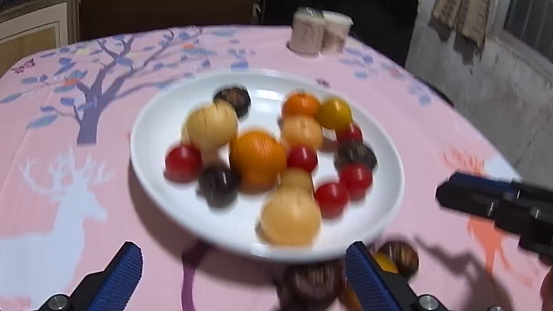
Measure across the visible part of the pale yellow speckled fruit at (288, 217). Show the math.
Actual size ≈ 4.2 cm
Edge pixels: (260, 217), (321, 217)
Size in pixels = 321 - 260 = 61 px
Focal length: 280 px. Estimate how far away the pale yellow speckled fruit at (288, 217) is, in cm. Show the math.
Depth = focal length * actual size / size in pixels = 280 * 4.2 / 61 = 19.3 cm
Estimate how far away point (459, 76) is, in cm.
117.7
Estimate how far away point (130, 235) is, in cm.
19.7
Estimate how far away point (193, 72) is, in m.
0.41
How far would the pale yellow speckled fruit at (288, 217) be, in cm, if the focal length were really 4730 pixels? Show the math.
Depth = focal length * actual size / size in pixels = 4730 * 4.2 / 61 = 325.7 cm
